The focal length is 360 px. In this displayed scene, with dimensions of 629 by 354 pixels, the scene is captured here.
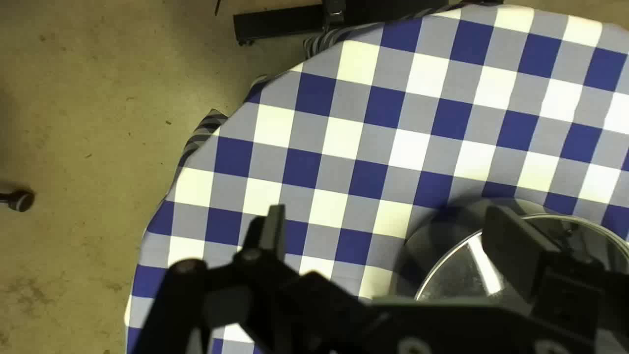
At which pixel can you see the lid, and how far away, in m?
(457, 275), 0.440 m

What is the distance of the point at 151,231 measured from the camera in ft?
1.46

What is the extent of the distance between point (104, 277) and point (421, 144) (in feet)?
4.33

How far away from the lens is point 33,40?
1148mm

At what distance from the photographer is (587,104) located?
1.395 feet

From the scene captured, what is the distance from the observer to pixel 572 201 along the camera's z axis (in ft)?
1.47

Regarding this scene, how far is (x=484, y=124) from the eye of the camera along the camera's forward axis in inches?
16.75

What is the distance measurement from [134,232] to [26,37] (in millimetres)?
710

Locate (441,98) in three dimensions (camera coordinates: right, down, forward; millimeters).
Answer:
(145, -91, 418)

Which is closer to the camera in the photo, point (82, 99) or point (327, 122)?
point (327, 122)

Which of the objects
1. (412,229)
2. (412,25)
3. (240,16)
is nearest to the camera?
(412,25)

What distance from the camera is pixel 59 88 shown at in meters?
1.18

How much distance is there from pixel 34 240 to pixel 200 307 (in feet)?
5.06

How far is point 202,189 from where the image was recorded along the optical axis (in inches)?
17.09

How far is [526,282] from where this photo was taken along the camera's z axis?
13.1 centimetres

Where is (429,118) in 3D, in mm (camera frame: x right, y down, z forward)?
(133, -69, 422)

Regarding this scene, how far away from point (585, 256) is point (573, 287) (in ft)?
0.10

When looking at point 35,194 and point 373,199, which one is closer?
point 373,199
